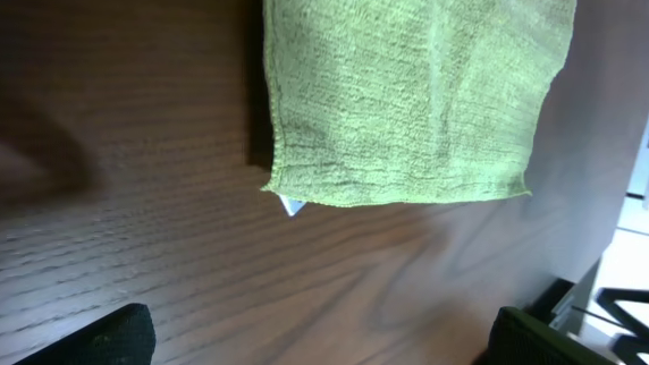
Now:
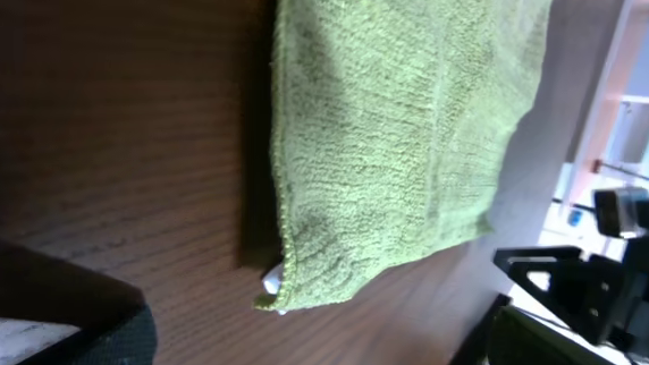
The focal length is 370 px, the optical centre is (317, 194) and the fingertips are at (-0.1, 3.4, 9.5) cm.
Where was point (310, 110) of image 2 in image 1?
[302, 39]
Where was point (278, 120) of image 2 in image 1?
[268, 36]
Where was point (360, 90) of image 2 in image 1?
[350, 27]
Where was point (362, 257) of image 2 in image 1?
[366, 181]
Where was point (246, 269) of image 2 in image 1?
[257, 168]
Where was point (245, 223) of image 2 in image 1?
[252, 127]
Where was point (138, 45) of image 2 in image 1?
out of view
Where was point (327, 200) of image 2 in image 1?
[326, 120]
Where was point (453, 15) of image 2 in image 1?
out of view
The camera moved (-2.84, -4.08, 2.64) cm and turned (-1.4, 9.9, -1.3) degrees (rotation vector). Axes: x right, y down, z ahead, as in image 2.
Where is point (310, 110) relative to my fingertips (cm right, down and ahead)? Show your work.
Match in image 1: (302, 39)
Lens distortion: small
Corrected for the turn = (302, 39) rotated by (1.4, -9.9, 1.3) degrees = (240, 24)
Disparity in y = 24 - 110 = -86 px
Pixels from centre = 24 - 194 = -170 px
Depth = (focal length * move down - pixels from centre * move ahead) / disparity = (370 * (-4.08) - (-170) * 2.64) / (-86) = (-1509.6 - (-448.8)) / (-86) = -1060.8 / (-86) = 12.3 cm
Right of the camera = (x - centre x) * depth / focal length = (310 - 317) * 12.3 / 370 = -0.2 cm
Down from the camera = (y - centre y) * depth / focal length = (110 - 194) * 12.3 / 370 = -2.8 cm
Offset = (right, down, depth) - fingertips = (-0.2, -2.8, 12.3) - (-0.1, 3.4, 9.5) = (-0.1, -6.2, 2.8) cm
If I closed now, would that point be between the fingertips? no
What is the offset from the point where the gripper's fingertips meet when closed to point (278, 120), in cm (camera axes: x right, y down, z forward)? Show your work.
Match in image 1: (268, 36)
Lens distortion: small
Corrected for the turn = (268, 36) rotated by (1.4, -9.9, 1.3) degrees = (204, 17)
Disparity in y = 17 - 120 = -103 px
Pixels from centre = 17 - 194 = -177 px
Depth = (focal length * move down - pixels from centre * move ahead) / disparity = (370 * (-4.08) - (-177) * 2.64) / (-103) = (-1509.6 - (-467.28)) / (-103) = -1042.32 / (-103) = 10.1 cm
Right of the camera = (x - centre x) * depth / focal length = (278 - 317) * 10.1 / 370 = -1.1 cm
Down from the camera = (y - centre y) * depth / focal length = (120 - 194) * 10.1 / 370 = -2.0 cm
Offset = (right, down, depth) - fingertips = (-1.1, -2.0, 10.1) - (-0.1, 3.4, 9.5) = (-1.0, -5.4, 0.6) cm
If I closed now, would that point be between the fingertips? no
